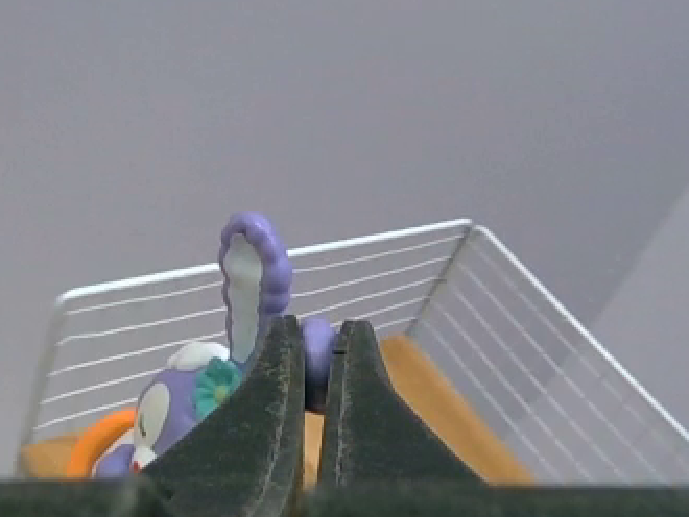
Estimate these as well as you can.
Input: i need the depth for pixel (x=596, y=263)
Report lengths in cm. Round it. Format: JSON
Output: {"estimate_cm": 65}
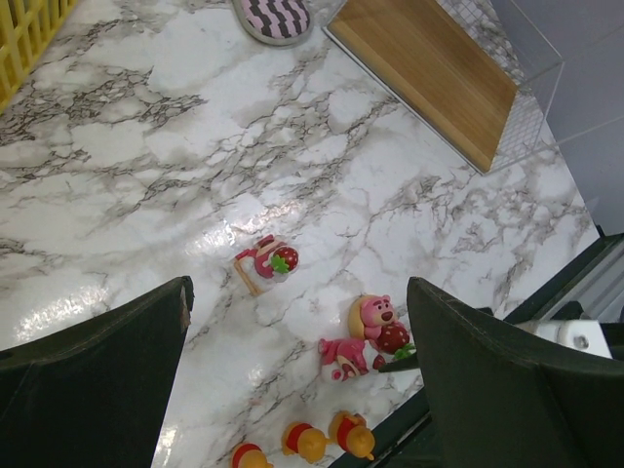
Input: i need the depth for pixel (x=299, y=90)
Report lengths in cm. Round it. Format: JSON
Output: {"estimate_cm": 44}
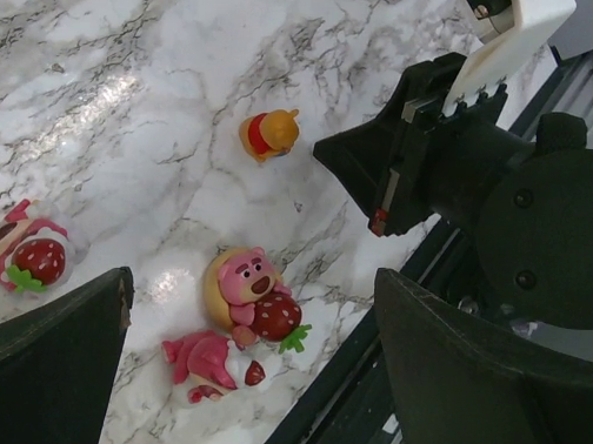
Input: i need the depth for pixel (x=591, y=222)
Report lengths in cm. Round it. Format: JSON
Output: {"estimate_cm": 15}
